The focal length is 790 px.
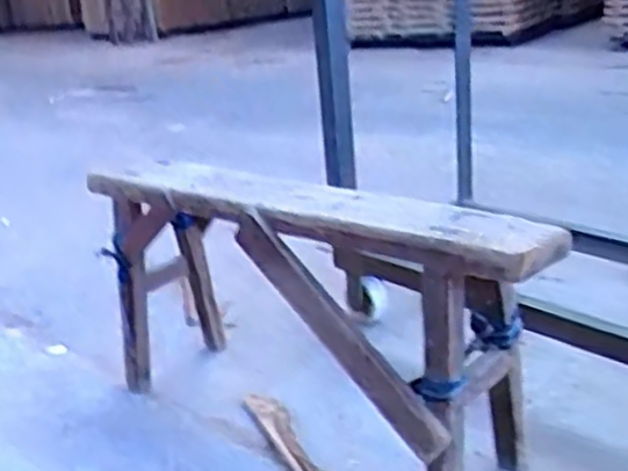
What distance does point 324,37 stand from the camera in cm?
165.0

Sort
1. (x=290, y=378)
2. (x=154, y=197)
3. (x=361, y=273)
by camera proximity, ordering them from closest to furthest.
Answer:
1. (x=154, y=197)
2. (x=290, y=378)
3. (x=361, y=273)

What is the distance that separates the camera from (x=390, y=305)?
5.731ft

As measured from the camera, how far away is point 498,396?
1259mm

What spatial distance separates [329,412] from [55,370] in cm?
65.8

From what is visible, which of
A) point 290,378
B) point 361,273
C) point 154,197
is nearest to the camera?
point 154,197

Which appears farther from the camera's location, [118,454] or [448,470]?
[118,454]

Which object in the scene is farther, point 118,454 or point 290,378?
point 290,378

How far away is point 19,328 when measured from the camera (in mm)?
1961

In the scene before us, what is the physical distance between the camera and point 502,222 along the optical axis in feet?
3.486

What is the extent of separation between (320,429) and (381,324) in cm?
41.9

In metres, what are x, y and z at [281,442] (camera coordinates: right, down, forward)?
(-0.057, 0.364, 1.361)

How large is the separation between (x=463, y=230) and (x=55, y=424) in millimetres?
890

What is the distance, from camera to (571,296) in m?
1.818

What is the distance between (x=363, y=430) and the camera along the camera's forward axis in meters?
1.352

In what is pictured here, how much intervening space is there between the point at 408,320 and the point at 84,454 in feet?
2.426

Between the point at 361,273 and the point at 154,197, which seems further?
the point at 361,273

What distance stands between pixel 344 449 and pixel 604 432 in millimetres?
461

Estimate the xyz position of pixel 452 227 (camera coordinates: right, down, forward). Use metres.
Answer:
(0.184, -0.009, 1.058)

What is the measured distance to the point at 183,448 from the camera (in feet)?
4.599

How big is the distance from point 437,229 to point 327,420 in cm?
51.4

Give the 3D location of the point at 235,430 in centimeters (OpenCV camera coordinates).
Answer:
(-14.5, 36.0, 142.9)

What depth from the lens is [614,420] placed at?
4.400ft
